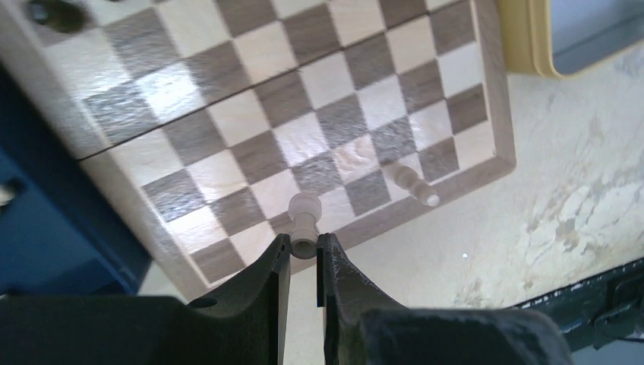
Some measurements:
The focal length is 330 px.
Of point [421, 195] and point [563, 214], the one farther from the camera is point [563, 214].
Point [421, 195] and point [263, 57] are 133 millimeters apart.
The distance between the lens and point [323, 61] is 206 millimeters.
Of the pair point [589, 185] and point [427, 79], the one farther out is point [589, 185].
